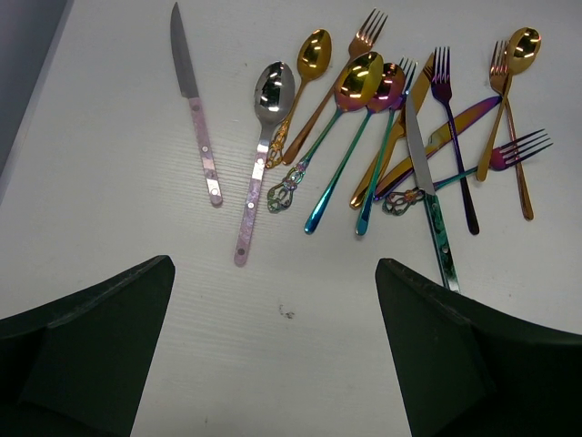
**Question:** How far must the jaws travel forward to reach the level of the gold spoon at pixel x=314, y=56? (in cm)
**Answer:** About 29.4 centimetres

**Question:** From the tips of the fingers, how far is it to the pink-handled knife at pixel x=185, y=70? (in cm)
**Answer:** About 30.3 centimetres

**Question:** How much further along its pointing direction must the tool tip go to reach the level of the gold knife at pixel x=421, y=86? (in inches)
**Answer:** About 11.6 inches

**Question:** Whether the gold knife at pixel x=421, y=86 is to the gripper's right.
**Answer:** Yes

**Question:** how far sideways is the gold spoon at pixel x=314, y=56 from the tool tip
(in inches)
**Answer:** Right by 1.3 inches

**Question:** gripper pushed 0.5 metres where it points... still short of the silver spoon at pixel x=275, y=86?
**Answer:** No

